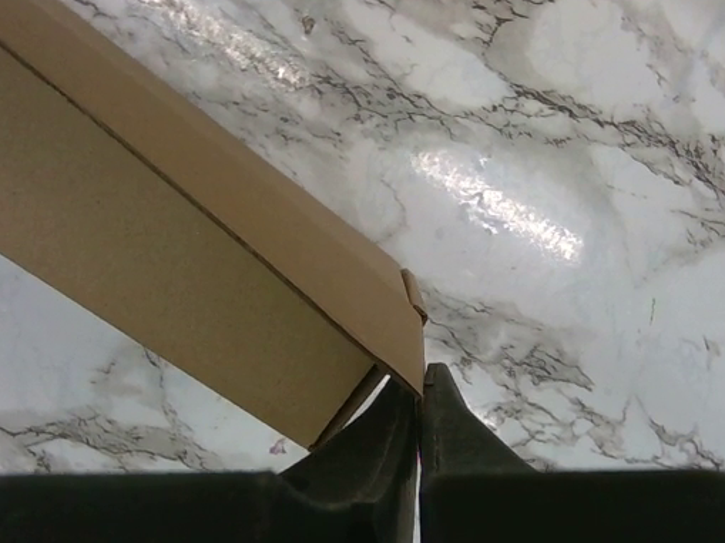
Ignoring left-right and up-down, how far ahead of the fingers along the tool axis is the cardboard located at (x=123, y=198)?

1.0 in

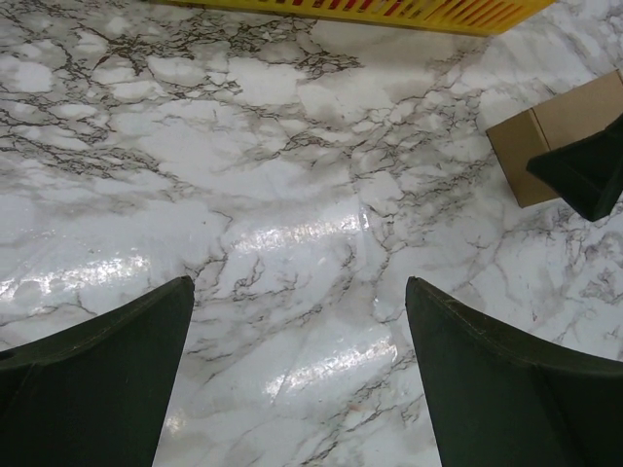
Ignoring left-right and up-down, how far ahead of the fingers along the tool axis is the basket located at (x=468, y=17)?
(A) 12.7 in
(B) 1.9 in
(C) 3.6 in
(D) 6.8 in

A

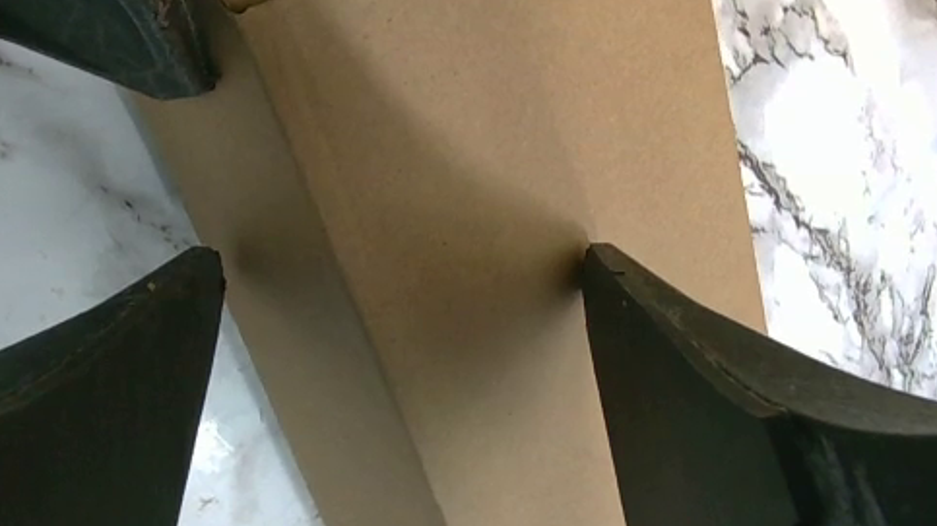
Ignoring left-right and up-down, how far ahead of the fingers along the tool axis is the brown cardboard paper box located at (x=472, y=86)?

0.4 in

